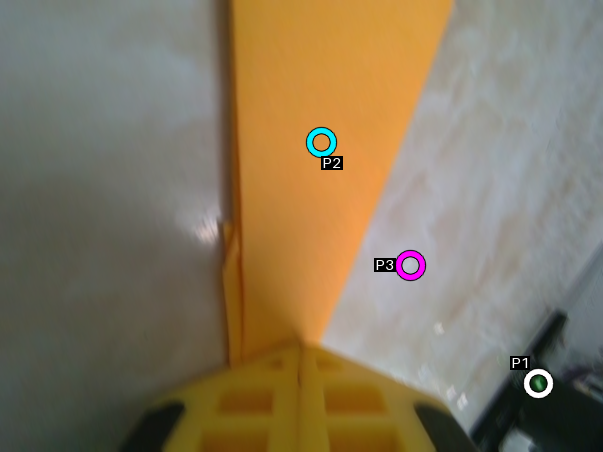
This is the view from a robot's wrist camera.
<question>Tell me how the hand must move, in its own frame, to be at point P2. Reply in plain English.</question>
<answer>You'd move 0.004 meters right, 0.056 meters up and 0.002 meters forward.</answer>
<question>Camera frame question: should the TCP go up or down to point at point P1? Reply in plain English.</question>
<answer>Down.</answer>
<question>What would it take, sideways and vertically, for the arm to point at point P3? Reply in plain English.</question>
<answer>0.036 meters right and 0.009 meters up should do it.</answer>
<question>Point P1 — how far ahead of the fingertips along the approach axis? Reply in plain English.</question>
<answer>0.168 meters or so.</answer>
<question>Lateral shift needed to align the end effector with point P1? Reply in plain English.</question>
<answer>It's 0.217 meters right.</answer>
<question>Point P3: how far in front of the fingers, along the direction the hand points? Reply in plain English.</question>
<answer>Around 0.034 meters forward.</answer>
